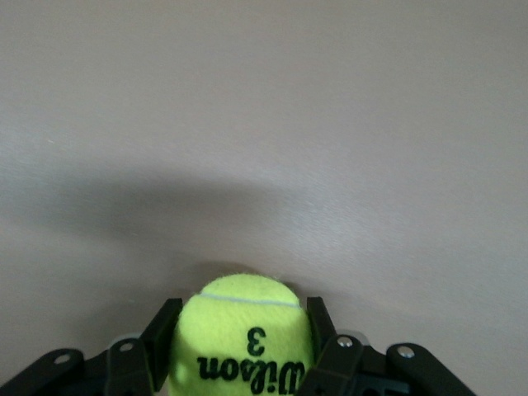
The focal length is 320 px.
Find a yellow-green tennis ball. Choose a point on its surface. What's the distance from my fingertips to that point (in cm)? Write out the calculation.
Where the fingertips would meet: pixel (244, 315), depth ≈ 16.4 cm
Yellow-green tennis ball: pixel (242, 340), depth ≈ 11.8 cm
Forward = object depth - fingertip depth = 11.8 - 16.4 = -4.6 cm
Right of the fingertips ≈ 0.2 cm
Down from the fingertips ≈ -0.7 cm
Distance = sqrt(forward^2 + right^2 + down^2) = sqrt((-4.6)^2 + 0.2^2 + (-0.7)^2) = 4.7 cm
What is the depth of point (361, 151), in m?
0.182
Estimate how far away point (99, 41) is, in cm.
17.2
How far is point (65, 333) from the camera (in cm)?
16.2
